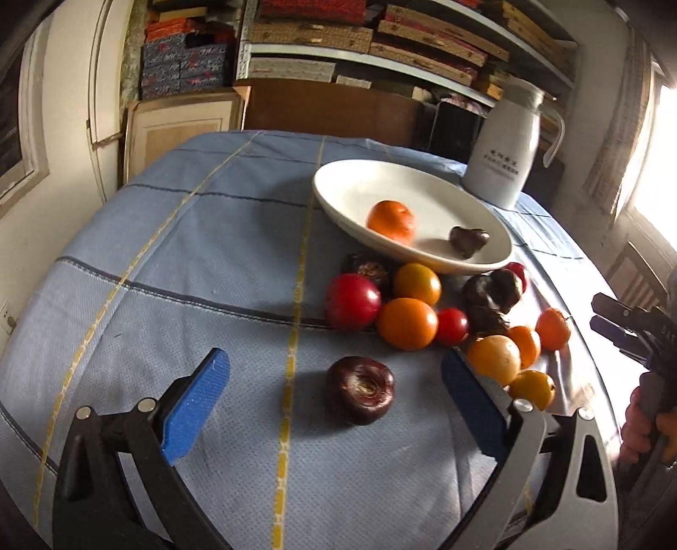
### Range to the spot at pixel (255, 294)? [centimetres] A rough figure will do.
roughly 19 centimeters

### So is the spot at pixel (468, 382) further from the camera than 20 centimeters, would you say? Reply YES or NO.
NO

### Give the depth of the spot at pixel (457, 204) relative to the camera. [centimetres] A rough figure will do.
roughly 36 centimeters

### Depth-wise, the spot at pixel (190, 399) or the spot at pixel (115, 306): which comes first?
the spot at pixel (190, 399)

### How much is the distance from the spot at pixel (190, 399) to the spot at pixel (468, 382)? [centimetres] A rough figure will do.
roughly 10 centimeters

### The spot at pixel (115, 306) and the spot at pixel (457, 204): distance? [centimetres] A rough figure will do.
roughly 44 centimeters

